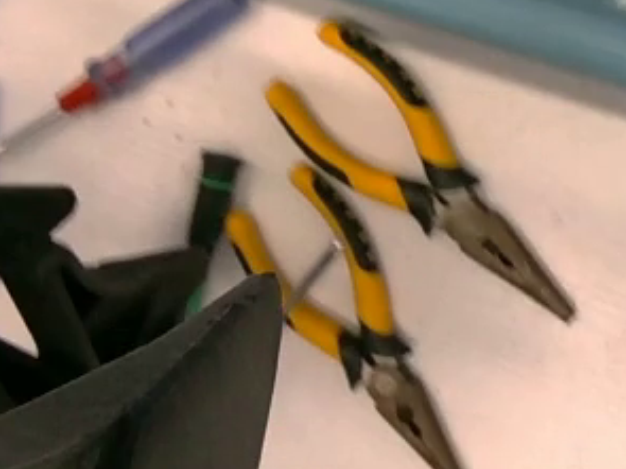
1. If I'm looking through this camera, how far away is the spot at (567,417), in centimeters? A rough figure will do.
It's 36 centimeters away.
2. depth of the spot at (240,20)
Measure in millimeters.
About 385 millimeters.
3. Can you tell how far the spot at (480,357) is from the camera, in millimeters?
Approximately 367 millimeters.
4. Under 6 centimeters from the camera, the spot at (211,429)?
No.
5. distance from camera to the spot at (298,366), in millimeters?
That's 401 millimeters.
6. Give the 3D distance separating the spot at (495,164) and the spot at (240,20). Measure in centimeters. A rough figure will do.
I'd say 13 centimeters.
